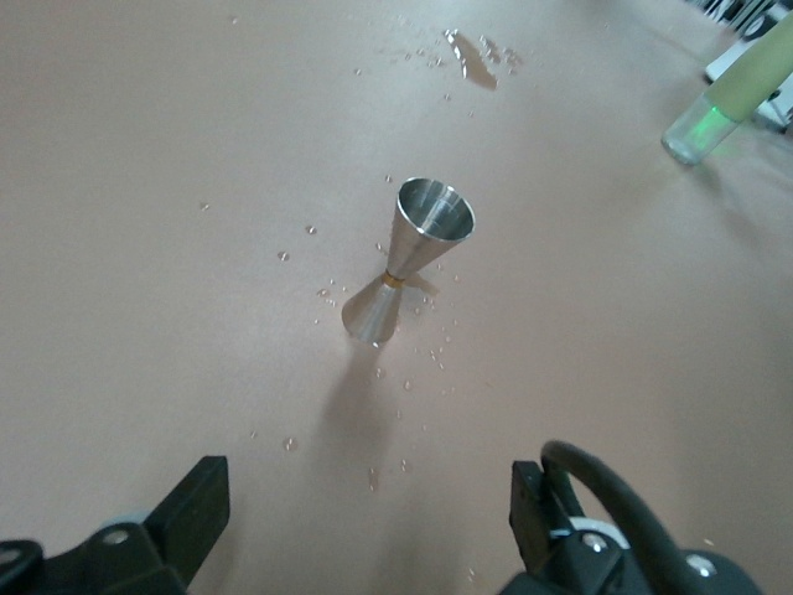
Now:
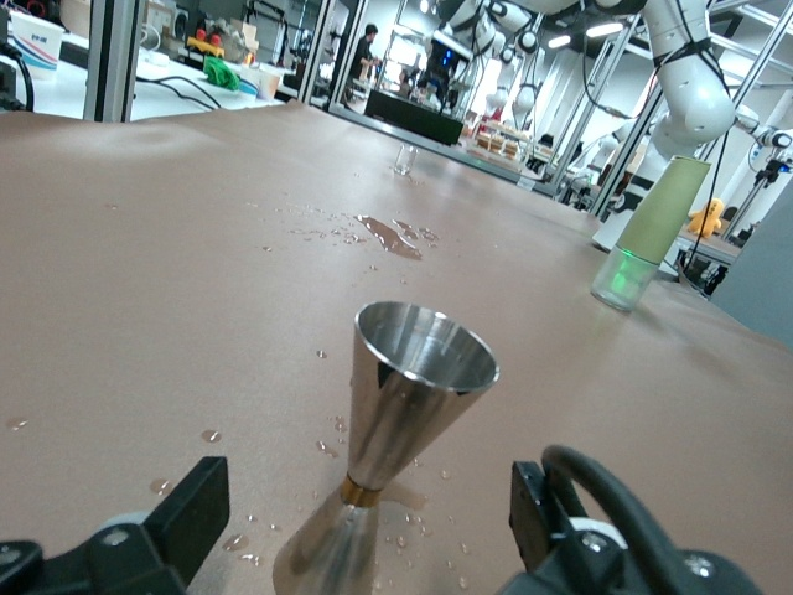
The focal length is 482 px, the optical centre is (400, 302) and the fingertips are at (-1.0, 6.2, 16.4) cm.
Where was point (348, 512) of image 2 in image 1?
[384, 288]
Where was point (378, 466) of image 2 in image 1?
[402, 268]
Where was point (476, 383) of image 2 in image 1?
[460, 236]
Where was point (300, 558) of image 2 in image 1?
[357, 307]
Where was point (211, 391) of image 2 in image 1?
[310, 198]
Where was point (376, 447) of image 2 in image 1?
[401, 259]
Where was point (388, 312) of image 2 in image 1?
[419, 185]
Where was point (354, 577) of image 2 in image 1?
[384, 322]
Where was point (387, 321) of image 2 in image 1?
[418, 189]
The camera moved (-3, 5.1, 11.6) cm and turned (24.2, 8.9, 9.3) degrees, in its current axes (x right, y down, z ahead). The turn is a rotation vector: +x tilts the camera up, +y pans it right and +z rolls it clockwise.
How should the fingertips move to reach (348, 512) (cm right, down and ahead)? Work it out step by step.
In image 1: (384, 288)
Lens distortion: small
Without the rotation = (384, 288) rotated by (-24.2, -8.9, -9.3) degrees = (318, 513)
Parallax in x = 318 - 348 = -30 px
Pixels from centre = 318 - 400 = -82 px
Depth = (focal length * move right - pixels from centre * move ahead) / parallax = (482 * (-3) - (-82) * 11.6) / (-30) = (-1446 - (-951.2)) / (-30) = -494.8 / (-30) = 16.5 cm
Right of the camera = (x - centre x) * depth / focal length = (348 - 400) * 16.5 / 482 = -1.8 cm
Down from the camera = (y - centre y) * depth / focal length = (512 - 302) * 16.5 / 482 = 7.2 cm
Offset = (right, down, depth) - fingertips = (-1.8, 7.2, 16.5) - (-1.0, 6.2, 16.4) = (-0.8, 1.0, 0.1) cm
If I closed now, would that point be between the fingertips? maybe
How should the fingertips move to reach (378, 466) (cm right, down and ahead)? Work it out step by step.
In image 1: (402, 268)
Lens distortion: small
Without the rotation = (402, 268) rotated by (-24.2, -8.9, -9.3) degrees = (335, 486)
Parallax in x = 335 - 378 = -43 px
Pixels from centre = 335 - 400 = -65 px
Depth = (focal length * move right - pixels from centre * move ahead) / parallax = (482 * (-3) - (-65) * 11.6) / (-43) = (-1446 - (-754)) / (-43) = -692 / (-43) = 16.1 cm
Right of the camera = (x - centre x) * depth / focal length = (378 - 400) * 16.1 / 482 = -0.7 cm
Down from the camera = (y - centre y) * depth / focal length = (466 - 302) * 16.1 / 482 = 5.5 cm
Offset = (right, down, depth) - fingertips = (-0.7, 5.5, 16.1) - (-1.0, 6.2, 16.4) = (0.3, -0.7, -0.3) cm
If I closed now, would that point be between the fingertips? yes
